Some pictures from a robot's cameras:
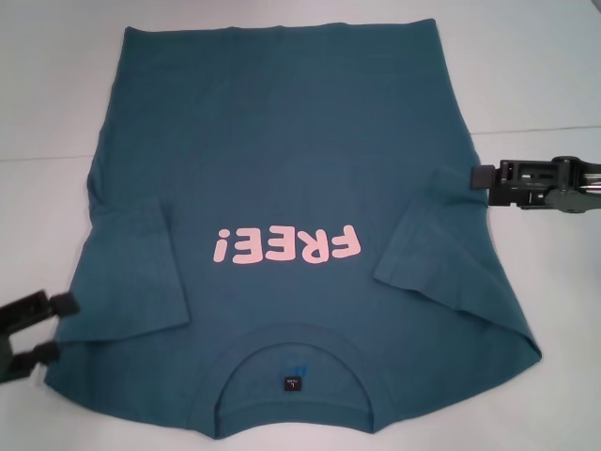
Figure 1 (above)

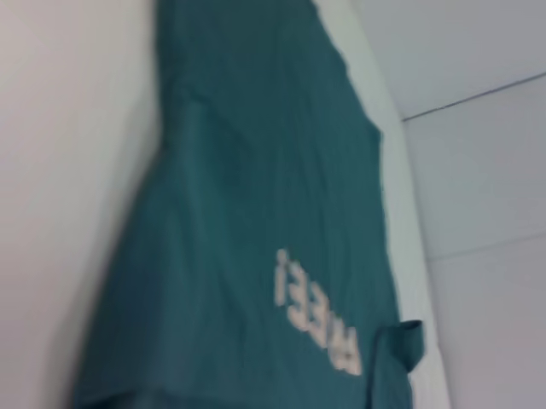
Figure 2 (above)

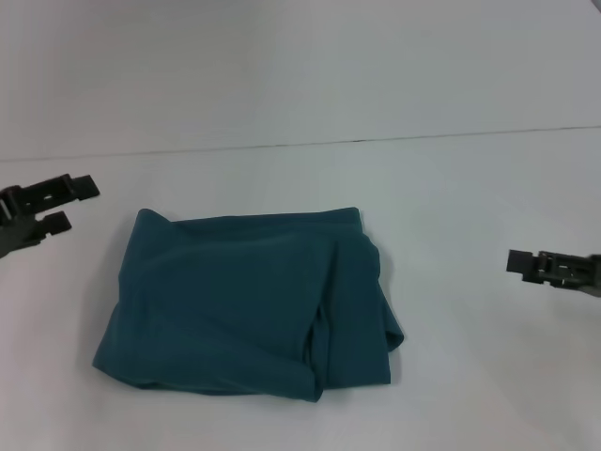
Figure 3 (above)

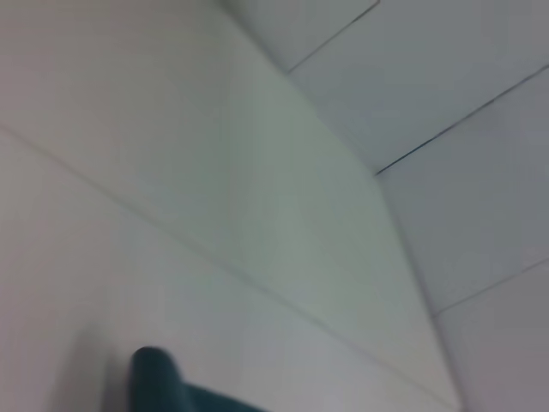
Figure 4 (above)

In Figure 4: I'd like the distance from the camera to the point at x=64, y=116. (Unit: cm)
41.2 cm.

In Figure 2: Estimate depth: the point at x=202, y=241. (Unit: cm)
29.2 cm.

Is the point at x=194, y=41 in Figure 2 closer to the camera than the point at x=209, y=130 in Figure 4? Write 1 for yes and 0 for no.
1

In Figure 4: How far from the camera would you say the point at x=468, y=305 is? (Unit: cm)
99.4 cm.

